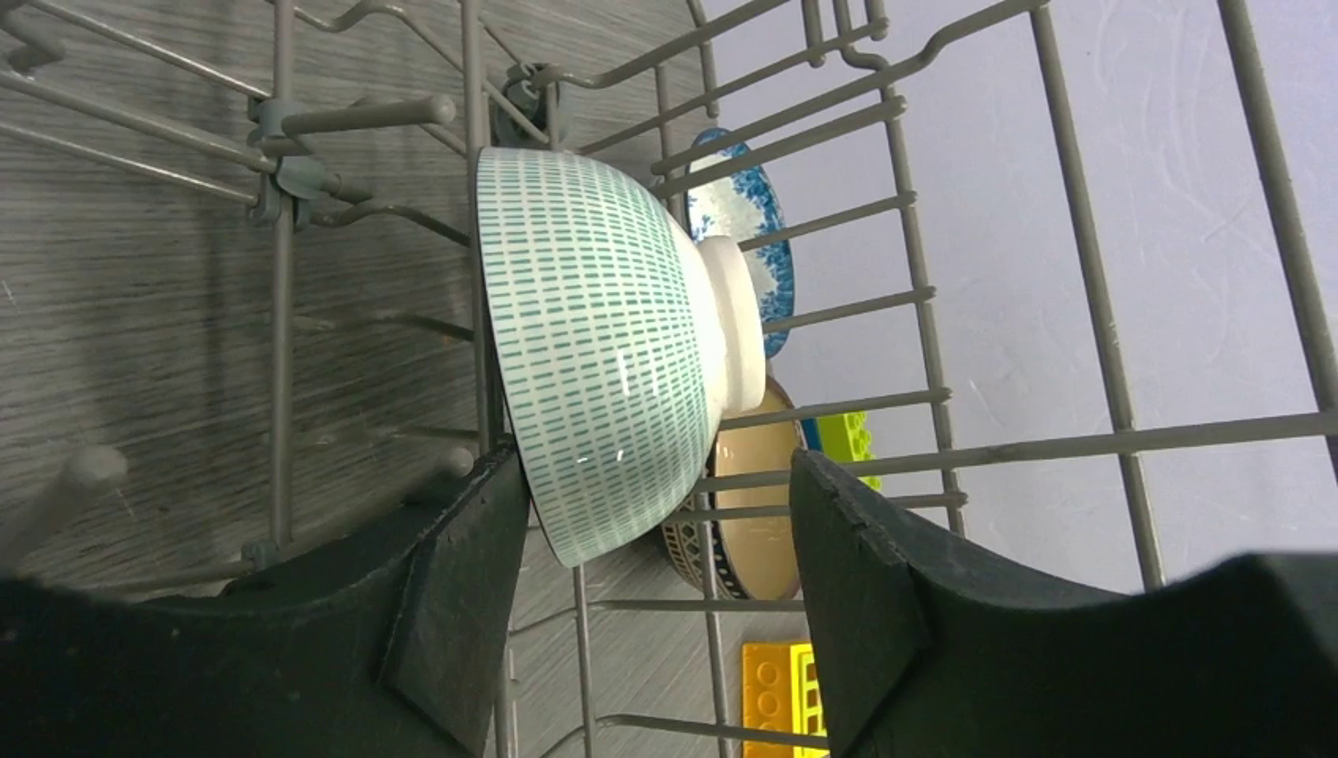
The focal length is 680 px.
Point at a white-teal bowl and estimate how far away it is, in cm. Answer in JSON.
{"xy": [620, 303], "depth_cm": 14.1}
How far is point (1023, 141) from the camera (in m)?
0.419
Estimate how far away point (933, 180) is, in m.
0.449
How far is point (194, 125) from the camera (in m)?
0.186
